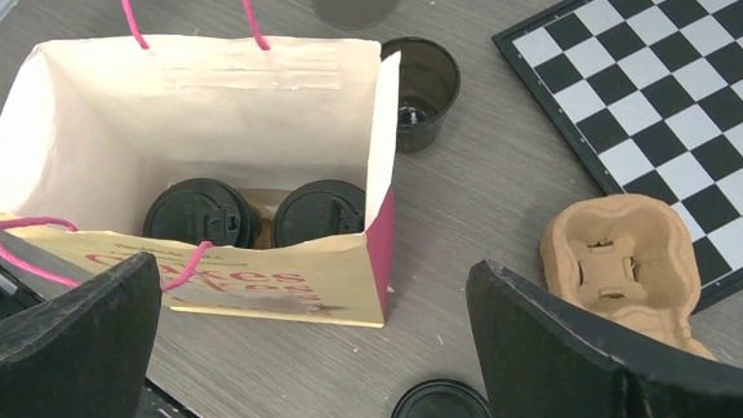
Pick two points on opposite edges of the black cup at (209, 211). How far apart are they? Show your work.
Actual size ≈ 8.6 cm
Edge pixels: (151, 208), (256, 215)
Size in the image = √((256 - 151)² + (215 - 208)²) = 105 px
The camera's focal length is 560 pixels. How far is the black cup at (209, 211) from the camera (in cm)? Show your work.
Depth = focal length · actual size / size in the image = 560 · 8.6 / 105 = 45.9 cm
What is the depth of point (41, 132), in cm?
33.9
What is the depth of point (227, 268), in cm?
31.5
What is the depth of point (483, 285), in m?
0.135
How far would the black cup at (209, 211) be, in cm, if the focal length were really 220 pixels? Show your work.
Depth = focal length · actual size / size in the image = 220 · 8.6 / 105 = 18.0 cm
